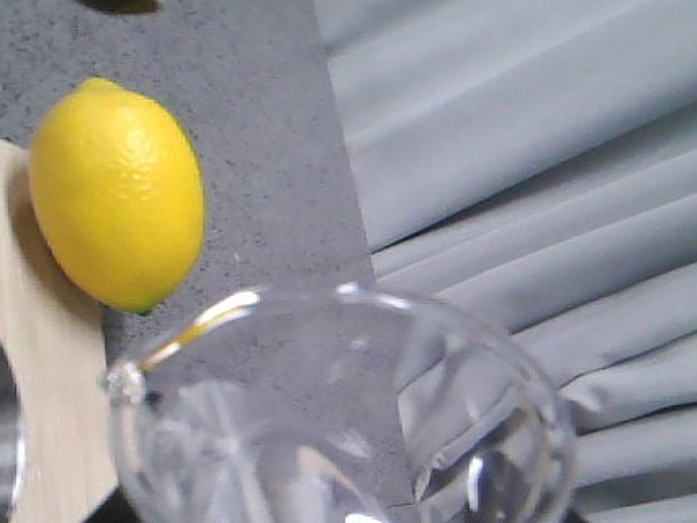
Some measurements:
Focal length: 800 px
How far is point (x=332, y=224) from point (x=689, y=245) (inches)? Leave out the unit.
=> 9.9
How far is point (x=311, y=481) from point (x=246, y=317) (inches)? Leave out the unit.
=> 1.9
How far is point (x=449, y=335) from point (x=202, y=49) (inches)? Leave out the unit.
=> 18.4
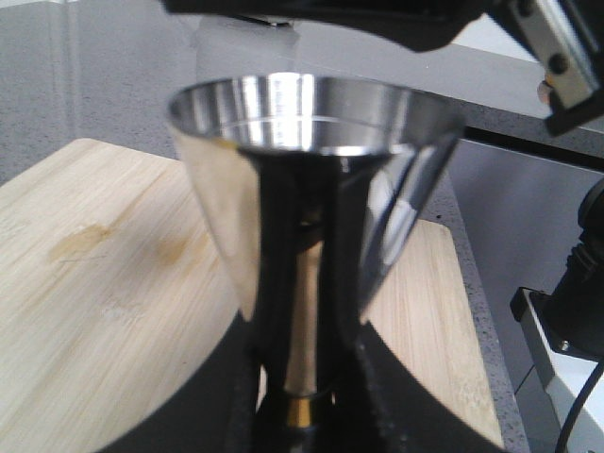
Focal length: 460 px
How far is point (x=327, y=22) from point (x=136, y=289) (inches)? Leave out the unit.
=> 6.5
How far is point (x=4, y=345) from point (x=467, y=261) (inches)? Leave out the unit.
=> 11.0
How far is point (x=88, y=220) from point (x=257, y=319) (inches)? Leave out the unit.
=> 8.3
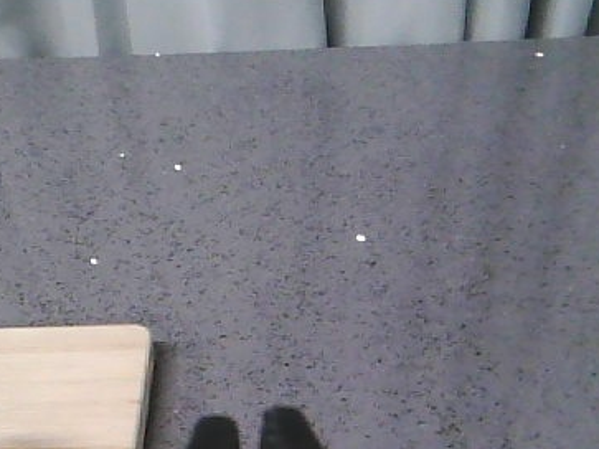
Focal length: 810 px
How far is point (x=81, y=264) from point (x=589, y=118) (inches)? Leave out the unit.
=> 13.9
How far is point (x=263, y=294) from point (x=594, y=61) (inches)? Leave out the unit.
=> 14.0
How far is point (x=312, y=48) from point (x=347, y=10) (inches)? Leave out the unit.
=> 1.6
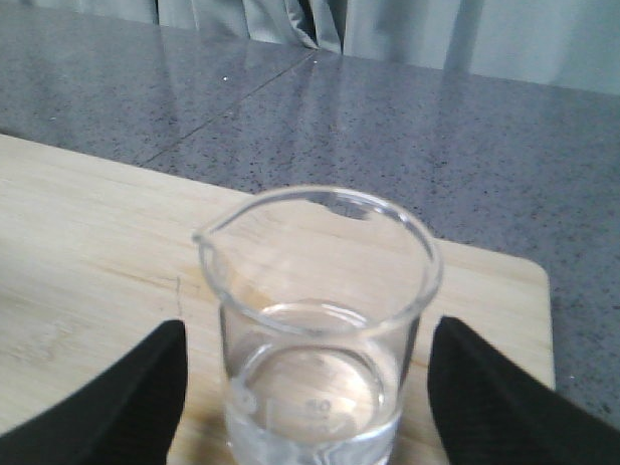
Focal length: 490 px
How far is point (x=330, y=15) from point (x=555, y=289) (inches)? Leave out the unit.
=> 15.4
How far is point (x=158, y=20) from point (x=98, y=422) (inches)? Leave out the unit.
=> 23.8
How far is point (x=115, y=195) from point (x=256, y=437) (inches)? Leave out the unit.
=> 5.6
